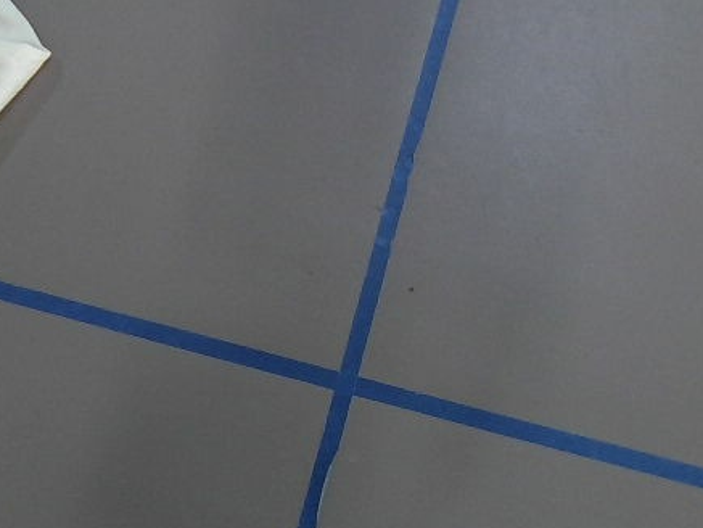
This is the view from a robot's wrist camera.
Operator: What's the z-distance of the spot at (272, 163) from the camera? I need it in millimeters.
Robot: Looks like 414 millimetres.
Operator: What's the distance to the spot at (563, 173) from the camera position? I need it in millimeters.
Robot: Estimated at 410 millimetres.
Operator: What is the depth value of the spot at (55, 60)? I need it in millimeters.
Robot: The depth is 429 millimetres.
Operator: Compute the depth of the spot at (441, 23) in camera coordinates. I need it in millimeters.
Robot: 427 millimetres or so.
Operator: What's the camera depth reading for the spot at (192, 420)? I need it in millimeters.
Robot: Close to 390 millimetres.
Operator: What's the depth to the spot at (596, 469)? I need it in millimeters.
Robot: I'd estimate 382 millimetres.
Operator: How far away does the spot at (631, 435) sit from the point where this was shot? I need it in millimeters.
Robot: The depth is 384 millimetres.
